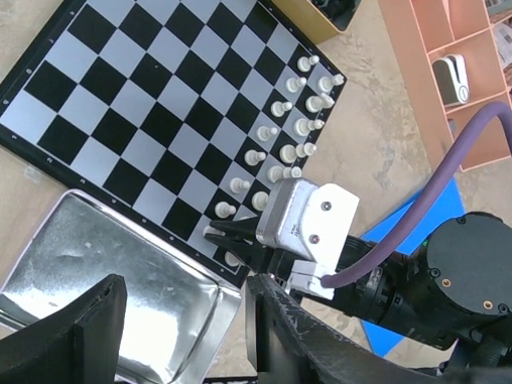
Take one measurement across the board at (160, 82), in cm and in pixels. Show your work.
Real size ≈ 27.9 cm
Endpoints: (51, 18), (300, 165)
Size in pixels = √((300 − 51)² + (165 − 18)²) = 289 px
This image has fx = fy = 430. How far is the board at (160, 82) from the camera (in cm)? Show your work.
Depth = focal length × real size / size in pixels = 430 × 27.9 / 289 = 41.5 cm
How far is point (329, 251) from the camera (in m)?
0.241
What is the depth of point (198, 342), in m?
0.427
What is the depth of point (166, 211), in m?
0.403
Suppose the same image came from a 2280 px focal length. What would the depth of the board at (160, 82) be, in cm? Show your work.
Depth = focal length × real size / size in pixels = 2280 × 27.9 / 289 = 220.1 cm
